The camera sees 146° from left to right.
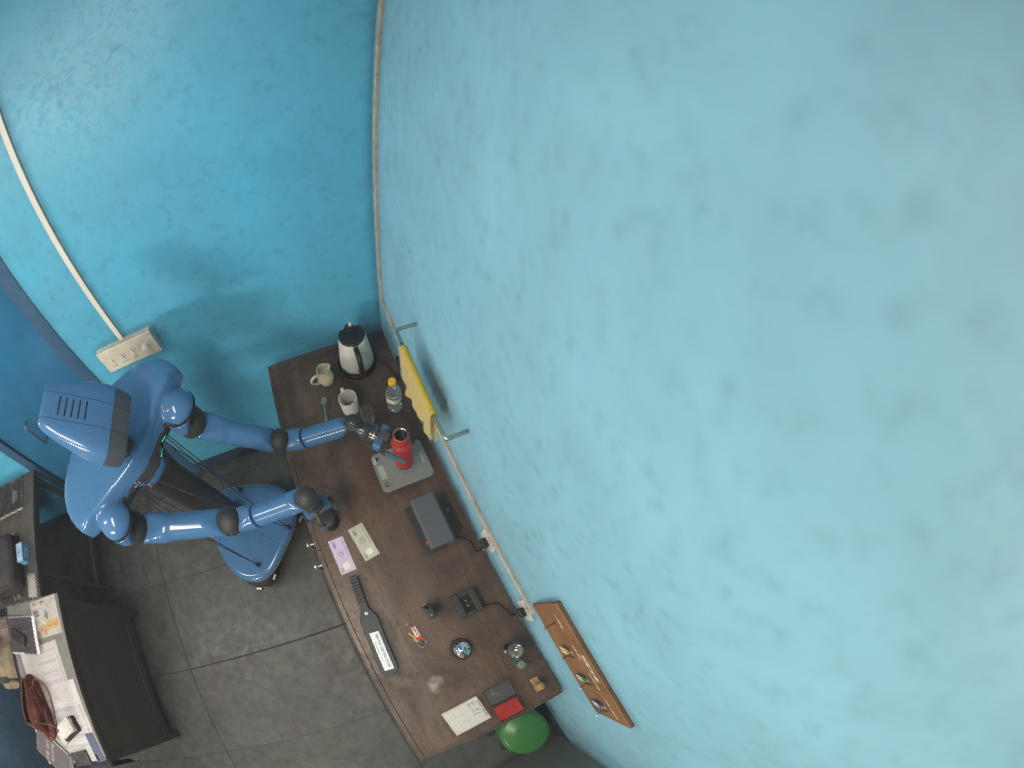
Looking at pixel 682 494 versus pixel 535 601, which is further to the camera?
pixel 535 601

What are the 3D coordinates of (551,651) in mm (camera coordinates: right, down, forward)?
(134, 908, 1155)

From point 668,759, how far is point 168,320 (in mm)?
2176

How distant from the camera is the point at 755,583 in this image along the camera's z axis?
33.3 centimetres

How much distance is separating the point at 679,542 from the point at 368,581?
1262 mm

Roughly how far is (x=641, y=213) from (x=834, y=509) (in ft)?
1.019

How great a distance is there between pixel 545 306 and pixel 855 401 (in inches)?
15.95

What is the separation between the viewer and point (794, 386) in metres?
0.256

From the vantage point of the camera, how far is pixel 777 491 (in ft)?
0.957

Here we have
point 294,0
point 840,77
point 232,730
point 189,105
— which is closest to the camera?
point 840,77

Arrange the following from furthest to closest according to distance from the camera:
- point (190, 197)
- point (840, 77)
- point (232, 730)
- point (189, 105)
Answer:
point (232, 730)
point (190, 197)
point (189, 105)
point (840, 77)

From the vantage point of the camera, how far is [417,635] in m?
1.234

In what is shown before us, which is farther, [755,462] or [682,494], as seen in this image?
[682,494]

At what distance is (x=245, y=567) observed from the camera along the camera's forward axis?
1650 mm

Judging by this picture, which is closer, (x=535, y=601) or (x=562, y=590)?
(x=562, y=590)

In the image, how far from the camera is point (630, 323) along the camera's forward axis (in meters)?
0.406

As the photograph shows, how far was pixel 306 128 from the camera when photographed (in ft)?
3.140

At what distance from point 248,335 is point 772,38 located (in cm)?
190.7

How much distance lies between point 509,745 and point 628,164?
220.8cm

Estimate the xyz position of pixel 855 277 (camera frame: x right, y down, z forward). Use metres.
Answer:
(0.222, -0.069, 0.187)

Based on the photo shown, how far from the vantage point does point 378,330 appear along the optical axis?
6.206 feet

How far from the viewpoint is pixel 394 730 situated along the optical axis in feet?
5.156

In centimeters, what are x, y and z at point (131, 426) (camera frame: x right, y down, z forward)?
(-117.5, 13.1, 84.4)
